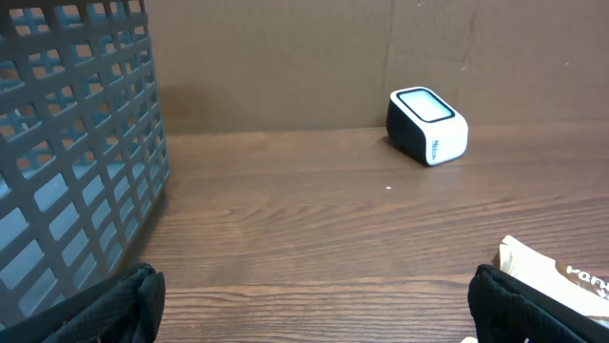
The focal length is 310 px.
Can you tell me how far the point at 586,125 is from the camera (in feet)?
1.957

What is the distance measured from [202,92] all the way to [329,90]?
24.4cm

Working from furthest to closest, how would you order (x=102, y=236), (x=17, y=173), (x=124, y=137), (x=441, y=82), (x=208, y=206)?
(x=441, y=82) > (x=208, y=206) > (x=124, y=137) > (x=102, y=236) > (x=17, y=173)

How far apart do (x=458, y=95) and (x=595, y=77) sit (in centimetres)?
25.4

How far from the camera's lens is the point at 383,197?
41.4 cm

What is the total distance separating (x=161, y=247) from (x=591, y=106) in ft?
2.631

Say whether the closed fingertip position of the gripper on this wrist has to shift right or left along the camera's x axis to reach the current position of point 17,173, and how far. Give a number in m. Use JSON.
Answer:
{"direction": "left", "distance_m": 0.150}

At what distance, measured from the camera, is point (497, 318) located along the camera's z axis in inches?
3.07

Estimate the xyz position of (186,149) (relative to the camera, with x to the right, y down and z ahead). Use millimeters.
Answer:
(-217, -42, 560)

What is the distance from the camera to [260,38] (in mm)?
541

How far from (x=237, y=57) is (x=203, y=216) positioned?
31.2 cm

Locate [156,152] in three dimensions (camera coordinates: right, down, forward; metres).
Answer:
(-0.169, -0.022, 0.349)

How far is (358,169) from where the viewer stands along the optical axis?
0.481 metres

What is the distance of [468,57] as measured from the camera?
558 millimetres

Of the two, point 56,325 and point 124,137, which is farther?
point 124,137

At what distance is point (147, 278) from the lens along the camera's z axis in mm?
86

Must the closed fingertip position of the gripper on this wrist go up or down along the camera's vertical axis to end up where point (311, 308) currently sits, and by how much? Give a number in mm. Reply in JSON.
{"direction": "down", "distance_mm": 88}

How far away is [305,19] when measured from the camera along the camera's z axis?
20.71 inches

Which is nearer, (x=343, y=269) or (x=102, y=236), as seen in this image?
(x=102, y=236)

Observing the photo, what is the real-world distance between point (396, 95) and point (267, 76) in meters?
0.235

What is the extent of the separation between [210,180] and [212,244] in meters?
0.141

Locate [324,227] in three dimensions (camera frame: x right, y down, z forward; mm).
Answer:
(22, 66, 369)

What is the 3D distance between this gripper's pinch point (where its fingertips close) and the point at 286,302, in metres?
0.205

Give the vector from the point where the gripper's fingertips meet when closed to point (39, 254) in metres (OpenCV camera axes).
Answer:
(-0.159, 0.016, 0.088)

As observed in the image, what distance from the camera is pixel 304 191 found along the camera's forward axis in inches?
17.07

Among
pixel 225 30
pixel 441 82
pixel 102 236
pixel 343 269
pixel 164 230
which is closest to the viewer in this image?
pixel 102 236

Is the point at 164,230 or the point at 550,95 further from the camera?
the point at 550,95
